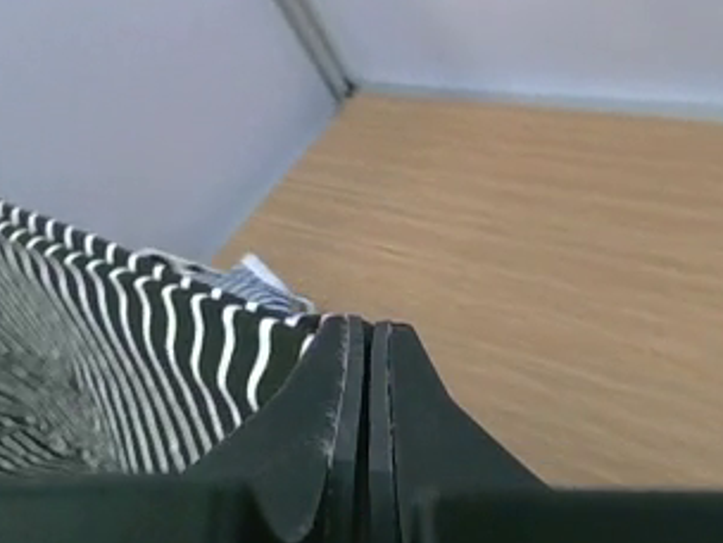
Find the real distance, not the image one, between point [327, 398] and point [265, 36]. No need to be exact.
Answer: 41 inches
Which lies at a shorter distance from the camera: point [265, 36] or point [688, 203]?
Answer: Point [688, 203]
what is distance of point [369, 20] to the camera
No need to be exact.
Answer: 41 inches
